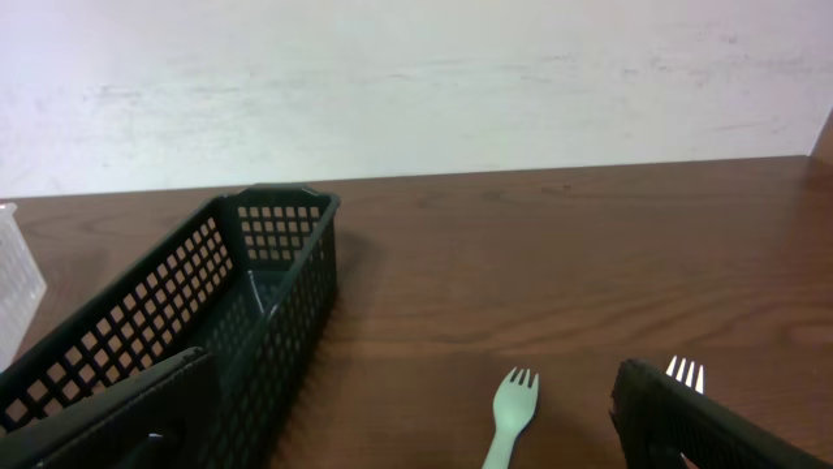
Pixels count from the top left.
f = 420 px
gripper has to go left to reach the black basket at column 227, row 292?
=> Yes.
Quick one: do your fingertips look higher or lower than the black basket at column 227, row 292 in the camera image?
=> Lower.
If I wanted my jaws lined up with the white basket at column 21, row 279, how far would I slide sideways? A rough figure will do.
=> 35 cm left.
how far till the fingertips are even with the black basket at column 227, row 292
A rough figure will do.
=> 26 cm.
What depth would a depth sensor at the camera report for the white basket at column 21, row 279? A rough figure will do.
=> 37 cm.
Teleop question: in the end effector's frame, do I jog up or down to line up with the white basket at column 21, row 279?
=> Down.
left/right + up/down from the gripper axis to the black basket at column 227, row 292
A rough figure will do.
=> 18 cm left, then 14 cm down.
